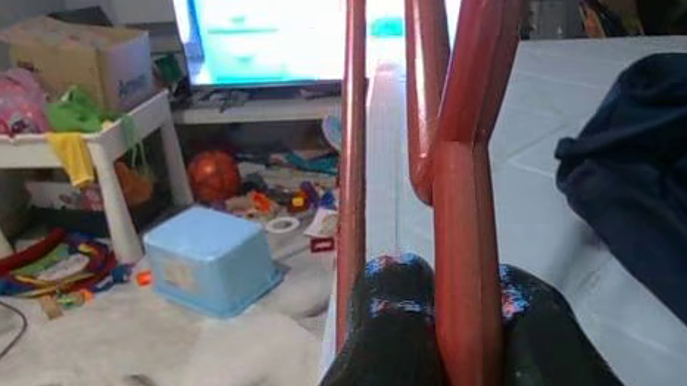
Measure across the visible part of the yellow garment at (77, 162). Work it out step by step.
Actual size: about 13.6 cm
Opposite edges: (63, 133), (88, 183)
Size in the image = sqrt((88 - 63)^2 + (183 - 133)^2) = 56 px
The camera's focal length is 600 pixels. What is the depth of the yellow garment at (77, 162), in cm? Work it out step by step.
Depth = focal length * actual size / size in the image = 600 * 13.6 / 56 = 145.7 cm
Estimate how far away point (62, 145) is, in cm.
152.2
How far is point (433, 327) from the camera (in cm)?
7.4
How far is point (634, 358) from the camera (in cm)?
21.5
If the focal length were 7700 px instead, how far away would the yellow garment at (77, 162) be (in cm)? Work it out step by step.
Depth = focal length * actual size / size in the image = 7700 * 13.6 / 56 = 1870.0 cm
